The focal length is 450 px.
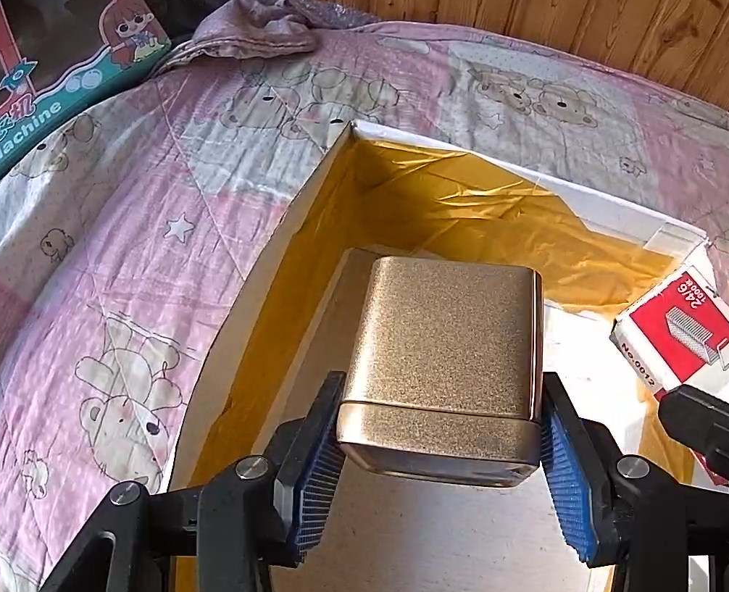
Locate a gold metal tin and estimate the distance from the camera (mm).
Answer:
[451,349], 101 mm

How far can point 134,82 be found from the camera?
38.6cm

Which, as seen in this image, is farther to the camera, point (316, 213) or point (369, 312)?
point (316, 213)

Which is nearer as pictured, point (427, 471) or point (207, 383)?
point (427, 471)

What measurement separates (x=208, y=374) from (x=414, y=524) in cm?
15.5

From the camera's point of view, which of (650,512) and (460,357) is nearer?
(650,512)

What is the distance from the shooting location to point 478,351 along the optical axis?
9.9cm

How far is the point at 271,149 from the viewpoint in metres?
0.392

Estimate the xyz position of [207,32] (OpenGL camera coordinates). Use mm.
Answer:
(-184, 277, -403)

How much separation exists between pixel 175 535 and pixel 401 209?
0.239 metres

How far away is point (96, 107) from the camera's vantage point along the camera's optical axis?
358 mm

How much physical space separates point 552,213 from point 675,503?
206 millimetres

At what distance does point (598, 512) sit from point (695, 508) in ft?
0.068

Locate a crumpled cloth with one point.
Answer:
[254,24]

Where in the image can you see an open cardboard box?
(325, 167)

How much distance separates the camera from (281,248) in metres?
0.208

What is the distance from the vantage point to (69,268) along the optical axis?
325 mm

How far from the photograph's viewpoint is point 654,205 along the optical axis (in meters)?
0.370

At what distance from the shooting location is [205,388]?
170 mm

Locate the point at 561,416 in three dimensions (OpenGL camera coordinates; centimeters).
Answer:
(4.4, -2.8, -9.2)
